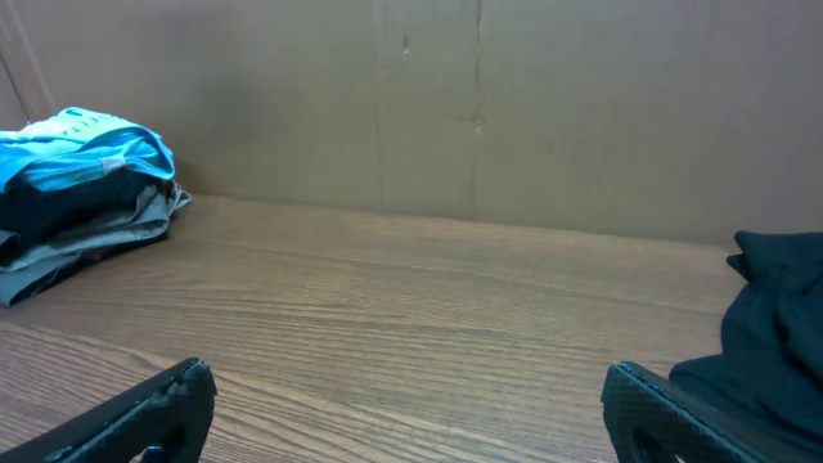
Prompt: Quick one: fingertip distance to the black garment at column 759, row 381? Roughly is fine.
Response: 0.37 m

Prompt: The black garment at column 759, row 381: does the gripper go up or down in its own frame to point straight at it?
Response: down

